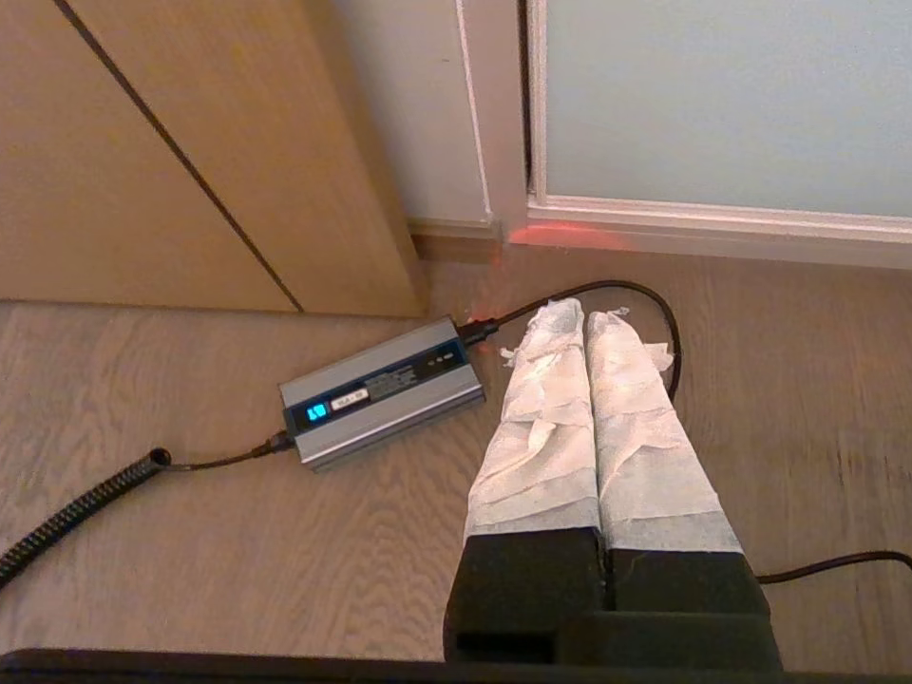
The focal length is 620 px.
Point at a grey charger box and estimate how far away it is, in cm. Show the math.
Position in the image: (397, 386)
Edges: (289, 432), (466, 355)
Size in pixels = √((466 − 289)² + (432 − 355)²) = 193 px
Actual size ≈ 22.6 cm
Distance from the camera = focal length × actual size / size in pixels = 620 × 22.6 / 193 = 72.6 cm
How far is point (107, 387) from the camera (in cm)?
81.2
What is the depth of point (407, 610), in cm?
68.7
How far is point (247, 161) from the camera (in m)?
0.552
